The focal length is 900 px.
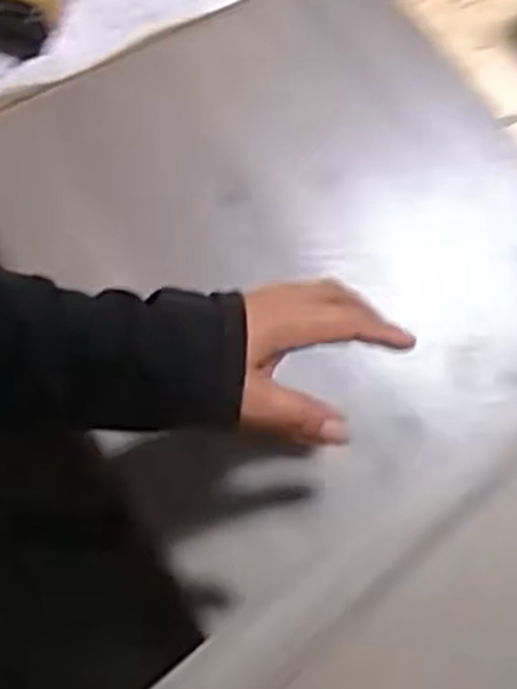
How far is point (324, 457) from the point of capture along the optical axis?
56.8cm

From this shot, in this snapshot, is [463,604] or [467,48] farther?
[467,48]

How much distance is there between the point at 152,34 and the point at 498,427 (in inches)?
14.78

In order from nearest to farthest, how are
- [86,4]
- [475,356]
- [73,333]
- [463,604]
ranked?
[73,333] < [463,604] < [475,356] < [86,4]

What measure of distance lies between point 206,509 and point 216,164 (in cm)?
23.9

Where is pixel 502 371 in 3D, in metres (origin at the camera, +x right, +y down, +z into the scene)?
(0.157, 0.017, 0.590)

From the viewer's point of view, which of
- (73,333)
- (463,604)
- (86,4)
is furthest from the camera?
(86,4)

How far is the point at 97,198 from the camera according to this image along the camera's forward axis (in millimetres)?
624

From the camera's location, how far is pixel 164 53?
0.654 meters

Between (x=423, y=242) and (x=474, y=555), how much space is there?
21.1 centimetres

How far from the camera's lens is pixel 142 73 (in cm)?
64.7

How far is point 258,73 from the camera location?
0.655m

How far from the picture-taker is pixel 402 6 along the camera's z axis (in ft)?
2.299

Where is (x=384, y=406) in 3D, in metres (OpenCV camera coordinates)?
(0.081, 0.039, 0.586)

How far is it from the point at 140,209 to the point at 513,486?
0.994 ft

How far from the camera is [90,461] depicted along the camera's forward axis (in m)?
0.495

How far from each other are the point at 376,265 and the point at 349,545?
18.8 cm

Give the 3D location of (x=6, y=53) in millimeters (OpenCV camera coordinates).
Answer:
(-185, -213, 644)

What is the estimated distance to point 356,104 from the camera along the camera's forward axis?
0.657 meters

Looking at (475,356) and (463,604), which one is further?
(475,356)

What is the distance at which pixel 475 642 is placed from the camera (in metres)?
0.534

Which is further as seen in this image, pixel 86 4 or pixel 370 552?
pixel 86 4
